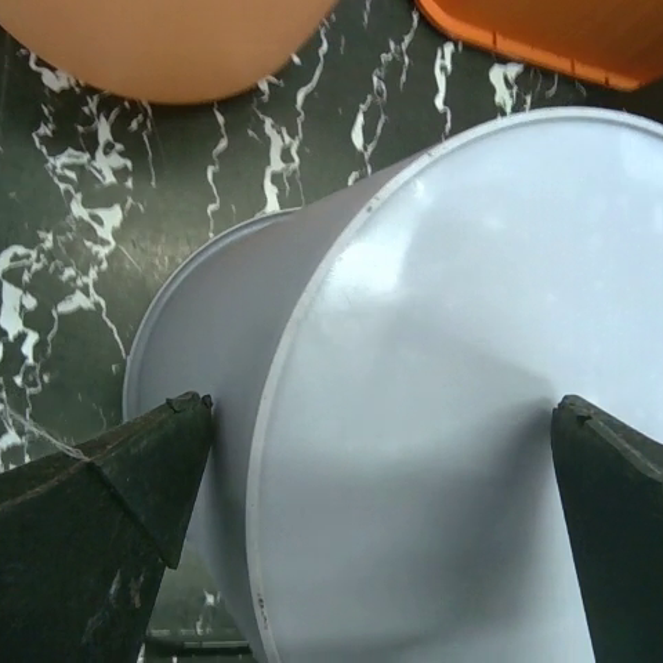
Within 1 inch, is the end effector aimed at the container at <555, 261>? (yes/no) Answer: No
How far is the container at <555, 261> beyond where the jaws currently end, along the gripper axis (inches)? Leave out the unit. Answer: 0.9
